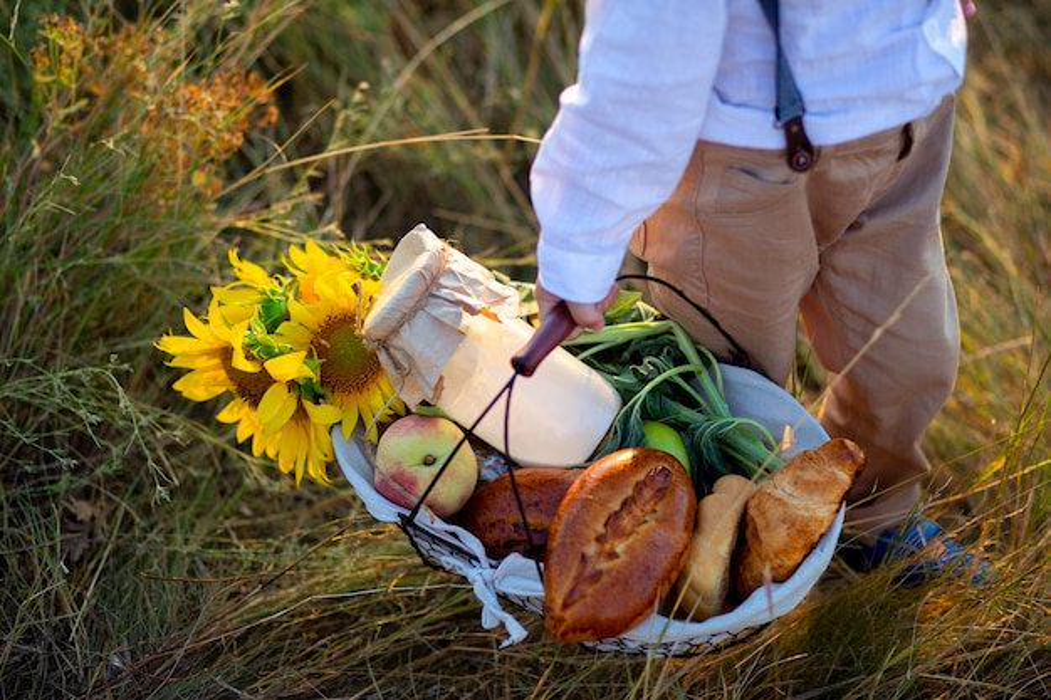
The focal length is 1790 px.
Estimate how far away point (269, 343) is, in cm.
146.4
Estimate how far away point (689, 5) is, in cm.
125.2
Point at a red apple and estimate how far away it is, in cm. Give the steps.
Location: (423, 464)
Opposite edges: (380, 438), (474, 491)
Apparent size = sqrt((474 - 380)^2 + (491 - 438)^2) = 108 px
Physical size ≈ 8.7 cm
Distance from the camera = focal length * physical size / apparent size = 1790 * 8.7 / 108 = 144.2 cm
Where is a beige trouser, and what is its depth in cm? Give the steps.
Location: (830, 282)
Opposite edges: (742, 148), (927, 474)
Apparent size = sqrt((927 - 742)^2 + (474 - 148)^2) = 375 px
Physical size ≈ 31.5 cm
Distance from the camera = focal length * physical size / apparent size = 1790 * 31.5 / 375 = 150.4 cm
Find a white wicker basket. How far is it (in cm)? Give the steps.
Location: (529, 583)
Opposite edges: (378, 517), (841, 522)
Apparent size = sqrt((841 - 378)^2 + (522 - 517)^2) = 463 px
Physical size ≈ 35.7 cm
Distance from the camera = focal length * physical size / apparent size = 1790 * 35.7 / 463 = 138.0 cm
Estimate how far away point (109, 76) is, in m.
1.819
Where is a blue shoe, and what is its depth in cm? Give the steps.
Location: (917, 556)
Opposite edges: (840, 548), (988, 564)
Apparent size = sqrt((988 - 840)^2 + (564 - 548)^2) = 149 px
Physical size ≈ 13.5 cm
Distance from the camera = focal length * physical size / apparent size = 1790 * 13.5 / 149 = 162.2 cm
